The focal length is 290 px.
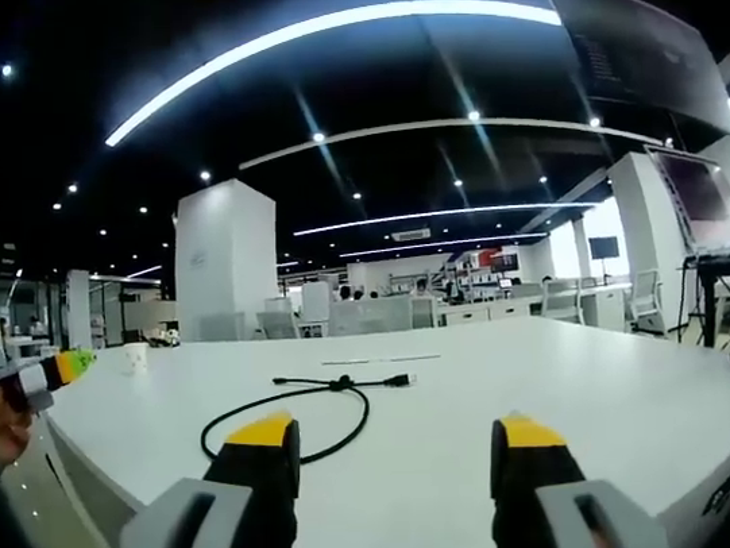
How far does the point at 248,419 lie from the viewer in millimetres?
332

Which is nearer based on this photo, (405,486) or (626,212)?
(405,486)

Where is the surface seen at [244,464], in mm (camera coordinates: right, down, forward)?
(-42, 62, 72)

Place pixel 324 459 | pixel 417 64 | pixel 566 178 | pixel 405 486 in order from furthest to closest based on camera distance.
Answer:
pixel 566 178 → pixel 417 64 → pixel 324 459 → pixel 405 486

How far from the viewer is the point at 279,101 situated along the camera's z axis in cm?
250.4

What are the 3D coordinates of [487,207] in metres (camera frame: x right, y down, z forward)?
(2.355, -1.321, 5.049)

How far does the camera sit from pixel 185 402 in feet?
1.267

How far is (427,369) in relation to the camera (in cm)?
52.8

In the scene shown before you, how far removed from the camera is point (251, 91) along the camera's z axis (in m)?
2.255

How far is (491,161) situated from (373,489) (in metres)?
4.623

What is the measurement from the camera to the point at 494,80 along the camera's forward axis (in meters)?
2.217

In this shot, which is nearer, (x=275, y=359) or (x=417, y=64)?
(x=275, y=359)

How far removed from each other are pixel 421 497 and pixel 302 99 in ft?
10.461

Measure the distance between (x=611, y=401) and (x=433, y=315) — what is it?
229.4 cm

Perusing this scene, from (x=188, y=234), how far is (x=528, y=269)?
5967 millimetres

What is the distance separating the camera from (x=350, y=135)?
2.837m

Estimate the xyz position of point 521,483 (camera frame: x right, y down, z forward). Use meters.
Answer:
(0.043, 0.060, 0.056)

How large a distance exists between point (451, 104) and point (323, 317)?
107.36 inches

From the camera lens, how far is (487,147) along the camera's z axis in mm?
3531

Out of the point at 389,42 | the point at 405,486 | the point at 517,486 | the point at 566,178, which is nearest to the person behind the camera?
the point at 517,486

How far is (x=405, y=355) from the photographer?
2.265 ft

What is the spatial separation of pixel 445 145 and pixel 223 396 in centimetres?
394.3

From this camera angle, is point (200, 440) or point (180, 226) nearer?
point (200, 440)
